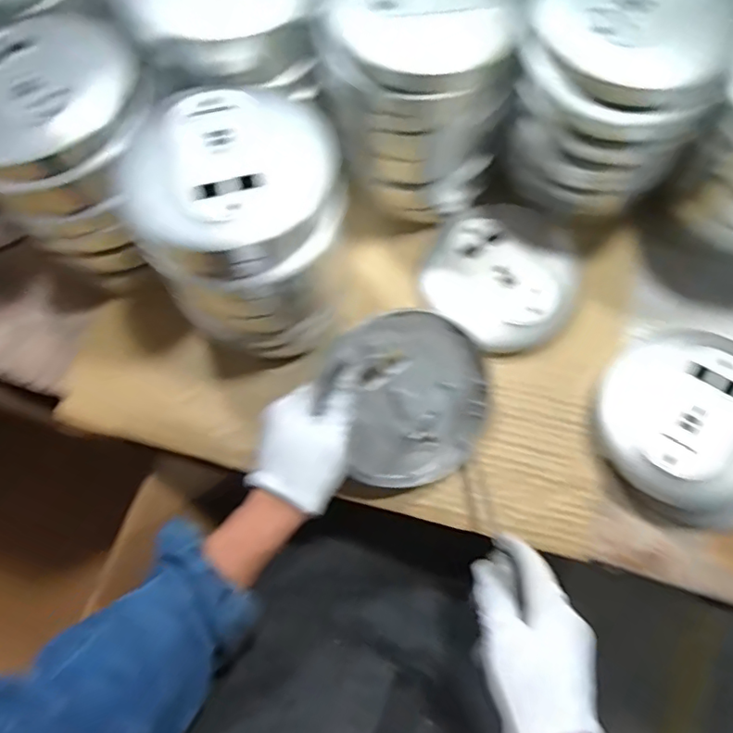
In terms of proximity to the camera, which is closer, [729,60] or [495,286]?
[729,60]

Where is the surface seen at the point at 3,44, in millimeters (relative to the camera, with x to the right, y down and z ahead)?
(-247, -220, 400)

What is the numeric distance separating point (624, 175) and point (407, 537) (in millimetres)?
403

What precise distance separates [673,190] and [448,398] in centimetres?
26.6

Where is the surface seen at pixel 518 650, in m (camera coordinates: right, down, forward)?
(0.093, 0.173, 0.321)

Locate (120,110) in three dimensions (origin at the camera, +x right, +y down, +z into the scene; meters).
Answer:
(-0.165, -0.173, 0.388)

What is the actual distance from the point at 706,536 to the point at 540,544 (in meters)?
0.124

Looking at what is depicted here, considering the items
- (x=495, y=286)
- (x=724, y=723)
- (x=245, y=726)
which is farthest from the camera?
(x=724, y=723)

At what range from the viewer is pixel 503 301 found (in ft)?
1.469

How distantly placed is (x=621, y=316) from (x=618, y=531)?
0.181 metres

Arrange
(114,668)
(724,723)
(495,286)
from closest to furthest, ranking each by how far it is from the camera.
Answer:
(114,668) < (495,286) < (724,723)

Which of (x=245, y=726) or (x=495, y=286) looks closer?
(x=245, y=726)

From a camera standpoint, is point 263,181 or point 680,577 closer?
point 263,181

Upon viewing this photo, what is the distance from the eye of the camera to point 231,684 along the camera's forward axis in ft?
1.353

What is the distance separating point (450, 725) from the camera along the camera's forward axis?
1.385 feet

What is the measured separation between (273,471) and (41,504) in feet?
2.526

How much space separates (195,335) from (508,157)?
30.4 centimetres

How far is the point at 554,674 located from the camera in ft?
1.021

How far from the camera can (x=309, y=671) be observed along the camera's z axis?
410 mm

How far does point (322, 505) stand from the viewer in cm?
38.2

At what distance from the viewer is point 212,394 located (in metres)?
0.479

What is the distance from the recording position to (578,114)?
1.224 ft

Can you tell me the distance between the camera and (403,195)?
472mm
